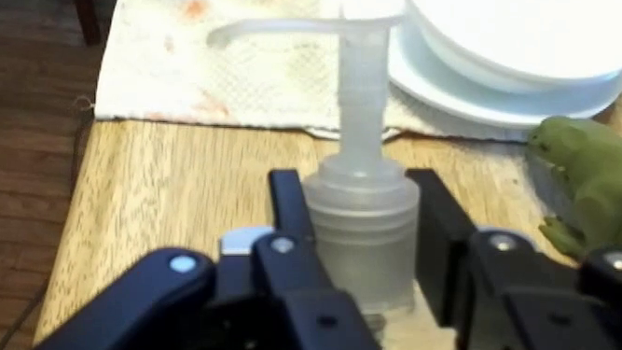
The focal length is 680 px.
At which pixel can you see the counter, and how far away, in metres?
(153, 176), 0.331 metres

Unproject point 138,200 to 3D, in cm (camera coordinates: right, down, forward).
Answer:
(-8.3, 1.2, 32.1)

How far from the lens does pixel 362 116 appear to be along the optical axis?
0.160 metres

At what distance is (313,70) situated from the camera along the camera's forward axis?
39.5cm

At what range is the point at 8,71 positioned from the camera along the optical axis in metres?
1.562

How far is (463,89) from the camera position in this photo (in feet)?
1.273

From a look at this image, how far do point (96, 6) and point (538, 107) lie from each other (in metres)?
1.505

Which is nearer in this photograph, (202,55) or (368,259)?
(368,259)

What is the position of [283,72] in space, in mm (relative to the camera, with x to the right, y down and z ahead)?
(-16, -59, 390)

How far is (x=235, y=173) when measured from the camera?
1.119ft

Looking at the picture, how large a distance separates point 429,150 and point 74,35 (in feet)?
4.921

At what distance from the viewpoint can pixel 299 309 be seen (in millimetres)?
101

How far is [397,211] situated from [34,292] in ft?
4.084

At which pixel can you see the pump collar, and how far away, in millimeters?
(363,229), 151 millimeters

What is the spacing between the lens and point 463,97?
383 mm

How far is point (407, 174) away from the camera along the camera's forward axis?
6.50 inches

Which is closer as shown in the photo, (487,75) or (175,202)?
(175,202)

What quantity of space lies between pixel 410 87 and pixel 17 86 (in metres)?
1.387
